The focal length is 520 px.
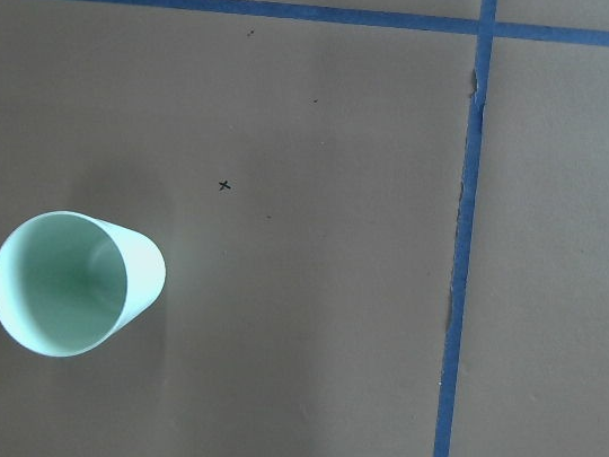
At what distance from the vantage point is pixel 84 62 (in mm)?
367

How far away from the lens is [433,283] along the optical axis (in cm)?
34.5

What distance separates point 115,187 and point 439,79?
0.232 meters

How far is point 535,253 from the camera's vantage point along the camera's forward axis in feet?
1.113

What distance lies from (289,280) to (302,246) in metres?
0.025

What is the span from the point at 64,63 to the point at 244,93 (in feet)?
0.418

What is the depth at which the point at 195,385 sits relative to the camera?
1.179 ft

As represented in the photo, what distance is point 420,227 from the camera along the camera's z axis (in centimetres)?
34.6

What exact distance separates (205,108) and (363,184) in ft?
0.392

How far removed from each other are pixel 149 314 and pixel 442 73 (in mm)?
257

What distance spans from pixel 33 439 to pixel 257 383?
0.529 feet

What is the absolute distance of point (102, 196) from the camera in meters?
0.365

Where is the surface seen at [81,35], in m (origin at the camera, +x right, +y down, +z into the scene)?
(-0.154, -0.134, 0.367)

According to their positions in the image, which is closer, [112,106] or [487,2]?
[487,2]

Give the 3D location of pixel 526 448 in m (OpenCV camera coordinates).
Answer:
(0.147, 0.146, 0.340)

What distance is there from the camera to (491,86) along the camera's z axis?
342 millimetres

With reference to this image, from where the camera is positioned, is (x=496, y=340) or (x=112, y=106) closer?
(x=496, y=340)

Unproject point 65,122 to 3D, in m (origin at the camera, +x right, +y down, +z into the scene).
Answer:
(-0.165, -0.073, 0.368)

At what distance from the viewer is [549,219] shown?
1.111 feet

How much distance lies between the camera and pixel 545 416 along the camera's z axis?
0.339 m
